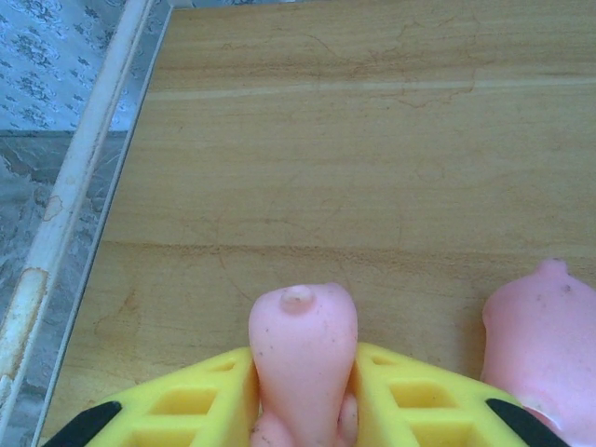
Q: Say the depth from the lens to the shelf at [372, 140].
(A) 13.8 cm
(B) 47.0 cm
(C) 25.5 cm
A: (A) 13.8 cm
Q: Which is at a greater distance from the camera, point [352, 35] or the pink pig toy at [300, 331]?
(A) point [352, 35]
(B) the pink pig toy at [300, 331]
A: (A) point [352, 35]
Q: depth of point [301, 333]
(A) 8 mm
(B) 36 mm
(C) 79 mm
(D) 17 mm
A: (C) 79 mm
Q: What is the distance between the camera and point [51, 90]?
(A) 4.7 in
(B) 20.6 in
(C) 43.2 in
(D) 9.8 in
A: (B) 20.6 in
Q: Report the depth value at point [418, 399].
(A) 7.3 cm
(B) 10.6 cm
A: (A) 7.3 cm
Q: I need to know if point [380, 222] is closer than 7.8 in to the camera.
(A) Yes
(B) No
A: (A) Yes
